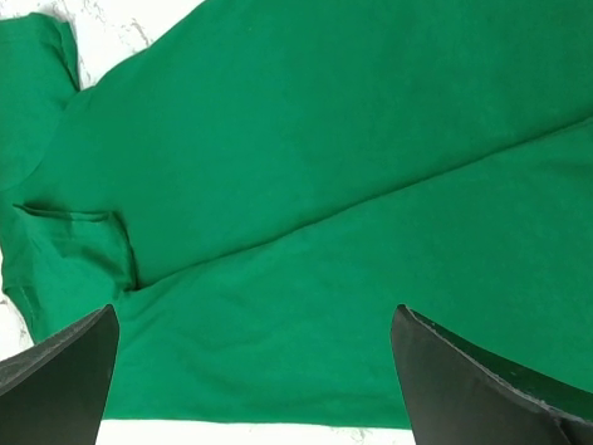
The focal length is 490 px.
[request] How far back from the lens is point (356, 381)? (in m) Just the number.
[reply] 0.31
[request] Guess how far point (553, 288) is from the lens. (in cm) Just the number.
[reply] 25
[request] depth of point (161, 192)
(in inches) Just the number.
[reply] 15
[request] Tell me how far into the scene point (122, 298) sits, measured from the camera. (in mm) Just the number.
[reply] 426
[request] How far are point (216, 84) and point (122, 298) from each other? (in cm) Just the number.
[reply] 21
